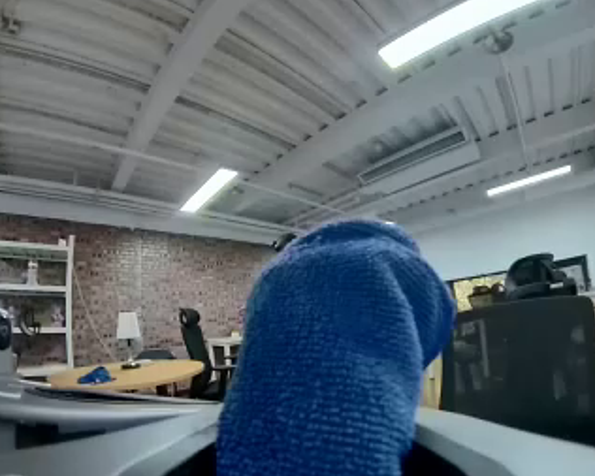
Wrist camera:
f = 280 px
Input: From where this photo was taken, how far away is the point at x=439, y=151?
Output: 2946 mm
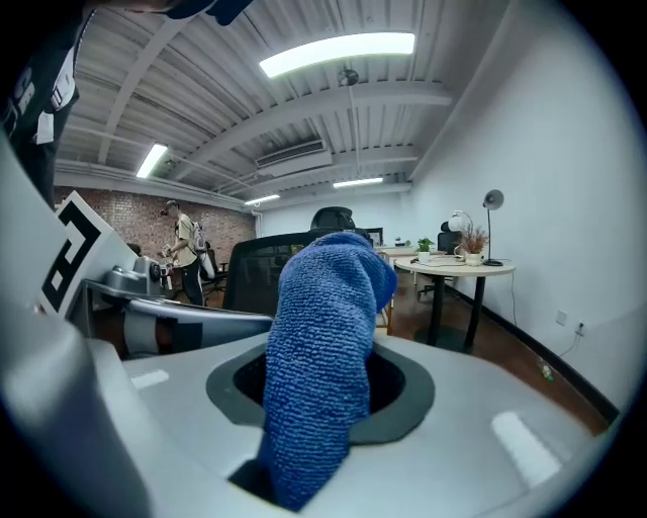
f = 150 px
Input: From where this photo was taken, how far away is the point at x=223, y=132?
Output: 1912 mm
